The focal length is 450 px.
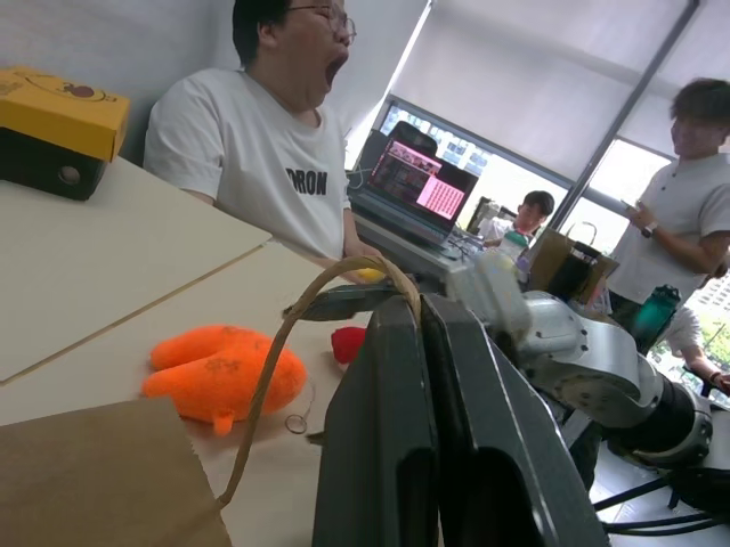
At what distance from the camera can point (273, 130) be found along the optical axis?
0.936 metres

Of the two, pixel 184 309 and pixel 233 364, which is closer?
pixel 233 364

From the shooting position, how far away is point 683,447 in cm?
32.8

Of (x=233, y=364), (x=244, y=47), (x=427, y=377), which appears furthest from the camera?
(x=244, y=47)

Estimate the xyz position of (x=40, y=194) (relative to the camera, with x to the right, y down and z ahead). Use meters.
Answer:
(-0.366, -0.096, 0.513)

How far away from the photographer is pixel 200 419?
309mm

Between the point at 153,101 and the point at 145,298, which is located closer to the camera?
the point at 145,298

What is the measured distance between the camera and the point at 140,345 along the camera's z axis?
1.191 ft

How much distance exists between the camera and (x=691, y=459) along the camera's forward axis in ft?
1.086

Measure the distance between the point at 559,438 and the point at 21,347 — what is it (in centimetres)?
35.9

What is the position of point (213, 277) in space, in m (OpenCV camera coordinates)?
(-0.170, 0.000, 0.521)

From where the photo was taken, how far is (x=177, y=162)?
2.664 ft

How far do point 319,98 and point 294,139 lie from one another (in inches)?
4.08

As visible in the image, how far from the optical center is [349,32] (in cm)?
92.0

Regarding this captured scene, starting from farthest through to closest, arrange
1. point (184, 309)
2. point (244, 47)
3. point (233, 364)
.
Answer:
point (244, 47)
point (184, 309)
point (233, 364)

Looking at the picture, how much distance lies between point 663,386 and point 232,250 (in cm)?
50.4

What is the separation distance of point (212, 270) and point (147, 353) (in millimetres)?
188

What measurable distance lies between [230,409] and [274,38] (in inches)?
31.83

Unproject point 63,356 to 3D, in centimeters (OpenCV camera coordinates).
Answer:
(-21.1, 5.6, 31.9)

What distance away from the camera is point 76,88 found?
61.9 cm

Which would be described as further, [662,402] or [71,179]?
[71,179]

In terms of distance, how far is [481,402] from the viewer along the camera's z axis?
6.2 centimetres

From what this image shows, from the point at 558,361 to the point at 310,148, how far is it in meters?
0.816
